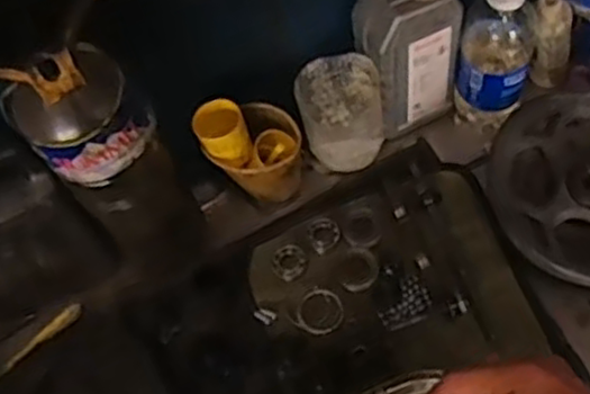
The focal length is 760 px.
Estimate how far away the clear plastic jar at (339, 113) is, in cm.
67.5
